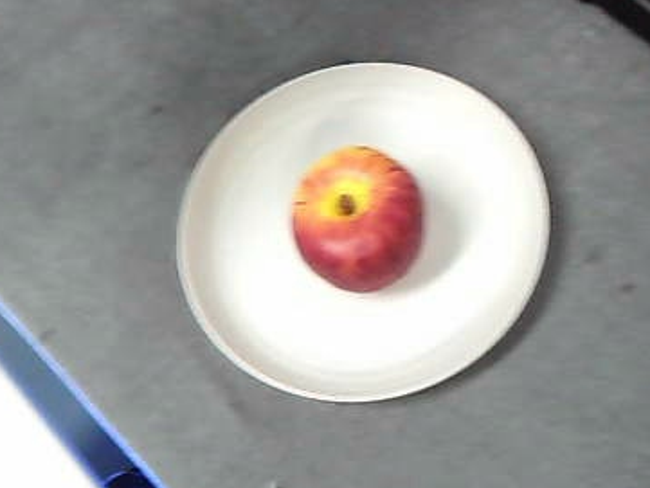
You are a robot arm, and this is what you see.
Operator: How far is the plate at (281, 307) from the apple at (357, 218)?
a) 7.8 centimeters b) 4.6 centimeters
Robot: a)
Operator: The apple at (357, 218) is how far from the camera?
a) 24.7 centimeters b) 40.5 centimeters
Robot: b)
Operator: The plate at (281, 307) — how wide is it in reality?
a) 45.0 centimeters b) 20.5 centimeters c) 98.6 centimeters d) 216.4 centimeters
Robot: b)
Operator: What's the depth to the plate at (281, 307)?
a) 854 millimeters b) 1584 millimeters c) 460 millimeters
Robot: c)
